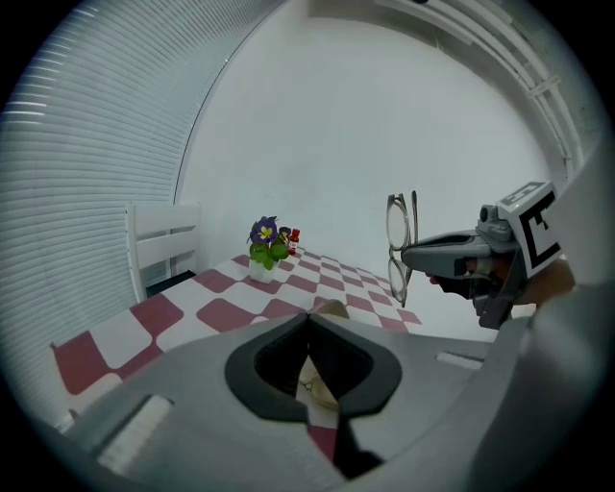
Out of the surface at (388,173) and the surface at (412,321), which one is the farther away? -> the surface at (388,173)
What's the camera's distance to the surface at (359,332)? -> 8 cm
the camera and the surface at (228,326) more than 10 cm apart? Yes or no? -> yes
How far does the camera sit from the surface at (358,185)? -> 63 cm
